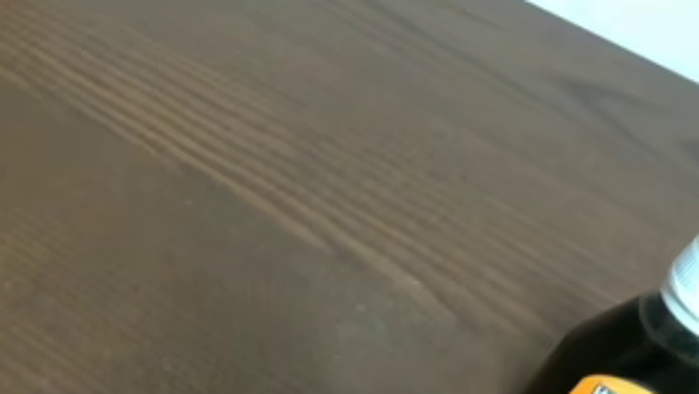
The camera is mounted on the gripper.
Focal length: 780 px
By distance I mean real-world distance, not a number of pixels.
Between the spot at (464, 126) and the spot at (349, 267), how far is it? A rough figure will do.
=> The distance of the spot at (349, 267) from the spot at (464, 126) is about 6 inches.
If you measured straight from the spot at (536, 361) to the spot at (541, 102) with a ruler, what would you get? A rough figure will do.
=> The segment joining the spot at (536, 361) and the spot at (541, 102) has a length of 9 inches.
Distance, the spot at (664, 157) to the spot at (515, 275)? A rough figure will do.
=> The 3D distance between the spot at (664, 157) and the spot at (515, 275) comes to 7 inches.
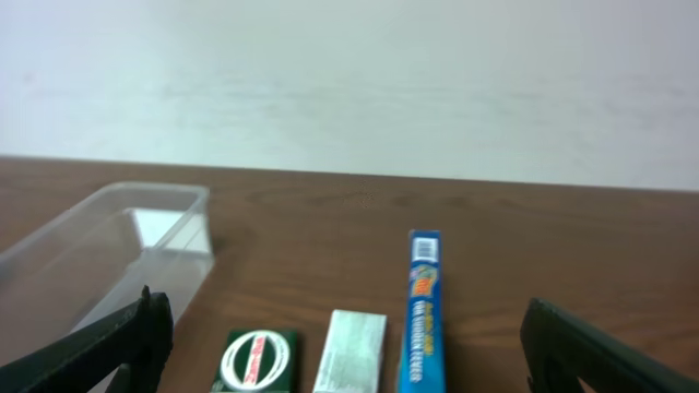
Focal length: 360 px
Between the spot at (245, 26) and the spot at (453, 289), how far is it? A rough figure will do.
=> The distance of the spot at (453, 289) from the spot at (245, 26) is about 19 inches.
If you measured straight from the spot at (129, 175) to the spot at (452, 335) with a ruler, what would you get? A rough figure will do.
=> The segment joining the spot at (129, 175) and the spot at (452, 335) has a length of 25 inches.
Distance, the spot at (630, 275) to the spot at (37, 246)? A rough figure will do.
=> The 3D distance between the spot at (630, 275) and the spot at (37, 246) comes to 25 inches.
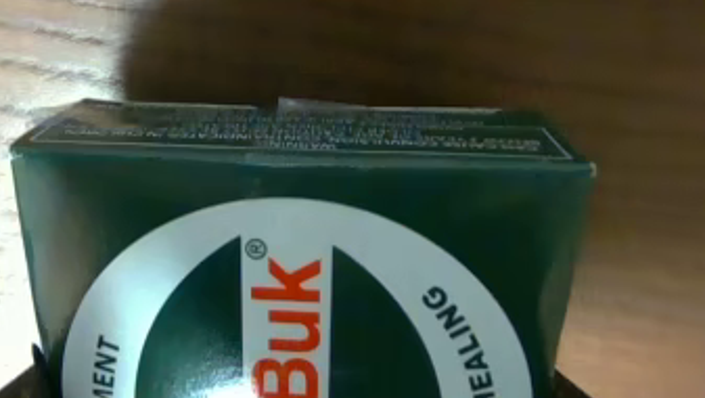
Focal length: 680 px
Between the spot at (287, 239) and the spot at (114, 30), how far is it? A rough figure will do.
=> The distance of the spot at (114, 30) from the spot at (287, 239) is about 2 inches.
If you measured straight from the spot at (51, 197) to the spot at (701, 40) with a ruler, what would you get? A rough figure will do.
=> The segment joining the spot at (51, 197) and the spot at (701, 40) has a length of 4 inches.
Distance, the spot at (38, 298) to the spot at (582, 28)? A rough figure will do.
=> The 3D distance between the spot at (38, 298) and the spot at (582, 28) comes to 3 inches.
